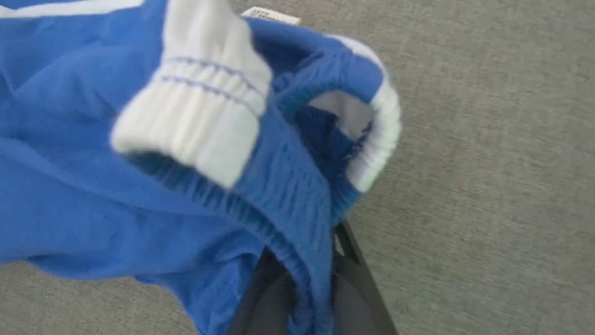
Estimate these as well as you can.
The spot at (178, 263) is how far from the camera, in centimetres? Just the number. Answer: 12.7
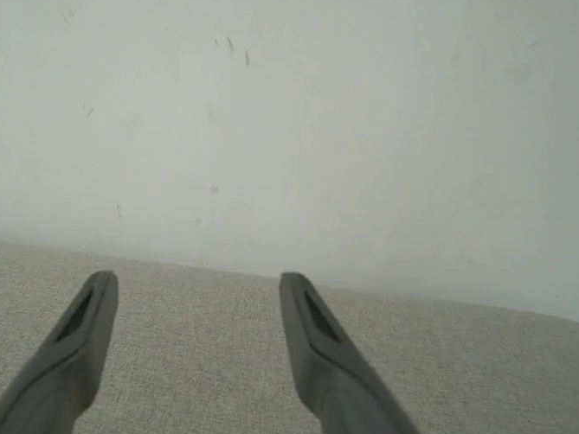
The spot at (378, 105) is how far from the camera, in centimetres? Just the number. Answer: 47.6
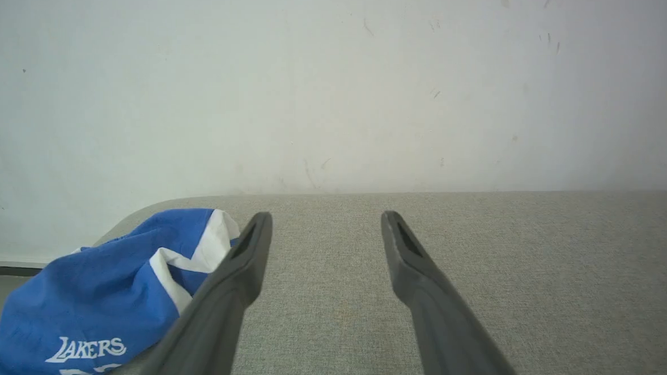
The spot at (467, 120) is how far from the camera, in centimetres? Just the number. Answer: 49.3
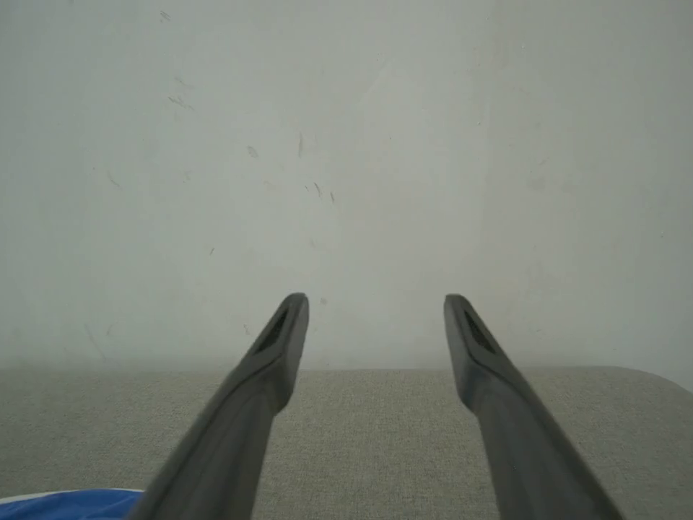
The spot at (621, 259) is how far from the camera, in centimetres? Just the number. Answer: 45.5
